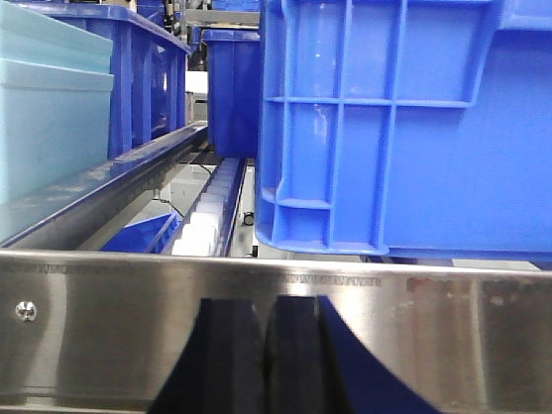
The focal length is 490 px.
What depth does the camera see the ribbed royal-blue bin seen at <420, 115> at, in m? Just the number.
0.252

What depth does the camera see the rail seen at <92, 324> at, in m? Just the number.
0.192

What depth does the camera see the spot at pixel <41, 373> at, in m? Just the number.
0.195

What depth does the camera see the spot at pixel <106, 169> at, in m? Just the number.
0.403

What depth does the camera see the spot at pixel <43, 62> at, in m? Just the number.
0.342

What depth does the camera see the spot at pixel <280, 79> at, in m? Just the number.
0.261

